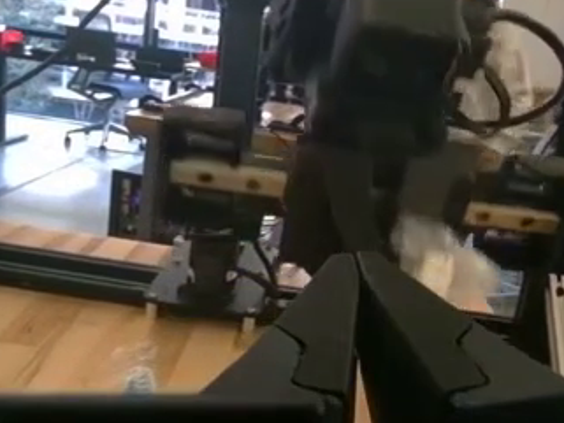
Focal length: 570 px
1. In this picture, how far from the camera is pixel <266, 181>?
24.0 cm
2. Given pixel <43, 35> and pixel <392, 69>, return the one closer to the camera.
pixel <392, 69>
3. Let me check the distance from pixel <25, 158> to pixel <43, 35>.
91.7 cm
